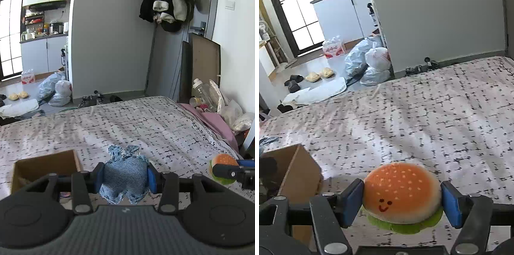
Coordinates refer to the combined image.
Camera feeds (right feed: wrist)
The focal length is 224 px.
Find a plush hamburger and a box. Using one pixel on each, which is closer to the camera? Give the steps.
Plush hamburger: pixel (402, 197), depth: about 11.5 cm
Box: pixel (300, 173), depth: about 35.4 cm
Compare the depths: 11.5 < 35.4
Answer: plush hamburger
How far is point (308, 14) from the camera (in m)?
2.711
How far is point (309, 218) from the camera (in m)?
0.084
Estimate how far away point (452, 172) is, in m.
0.384
